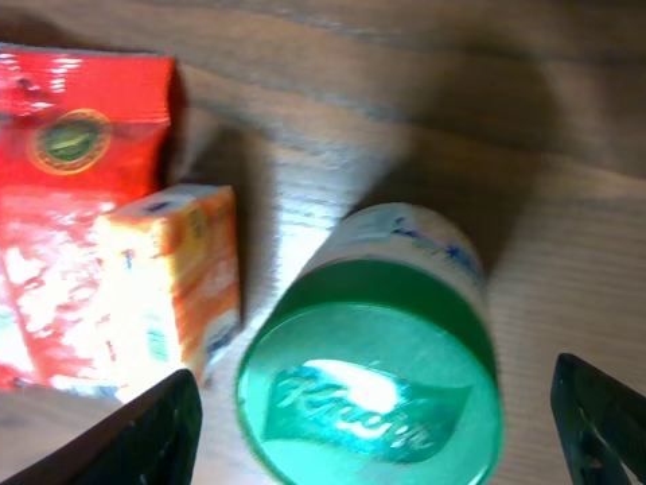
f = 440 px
Straight-line range from the fingertips to the red snack pouch at (x=67, y=107): 6 in.
From the hand's current position, the small orange box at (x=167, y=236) is to the left.
